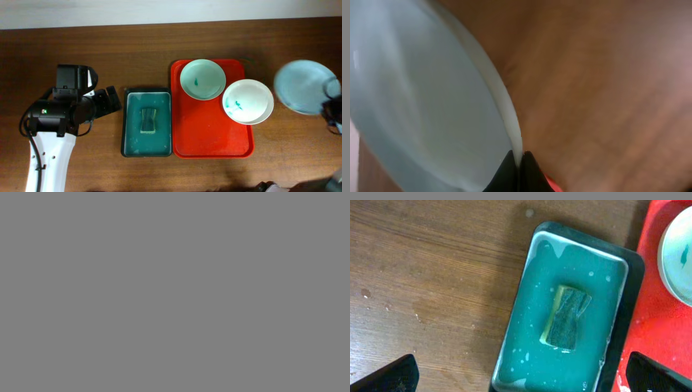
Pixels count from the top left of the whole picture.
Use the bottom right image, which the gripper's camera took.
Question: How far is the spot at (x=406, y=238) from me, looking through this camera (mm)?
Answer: The depth is 303 mm.

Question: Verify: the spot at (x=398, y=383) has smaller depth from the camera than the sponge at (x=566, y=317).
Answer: Yes

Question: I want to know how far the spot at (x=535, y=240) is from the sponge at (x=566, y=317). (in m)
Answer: About 0.128 m.

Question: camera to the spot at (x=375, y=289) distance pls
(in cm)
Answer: 29.9 cm, roughly.

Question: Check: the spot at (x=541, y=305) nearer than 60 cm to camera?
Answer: Yes

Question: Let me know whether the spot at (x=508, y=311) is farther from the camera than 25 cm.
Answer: Yes

